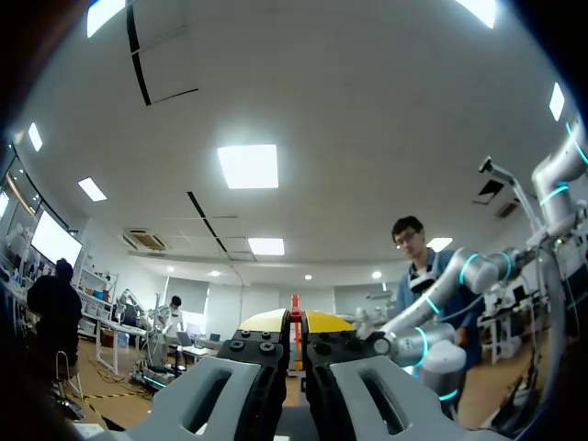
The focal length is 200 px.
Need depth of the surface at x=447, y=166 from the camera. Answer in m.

1.750 metres

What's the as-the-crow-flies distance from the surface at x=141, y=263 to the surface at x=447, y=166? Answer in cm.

689.9 centimetres

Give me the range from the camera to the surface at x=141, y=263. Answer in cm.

410.3 centimetres

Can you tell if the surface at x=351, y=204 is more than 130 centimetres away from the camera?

yes

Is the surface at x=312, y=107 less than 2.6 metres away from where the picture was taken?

yes

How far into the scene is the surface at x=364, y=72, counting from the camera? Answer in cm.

104.1 centimetres

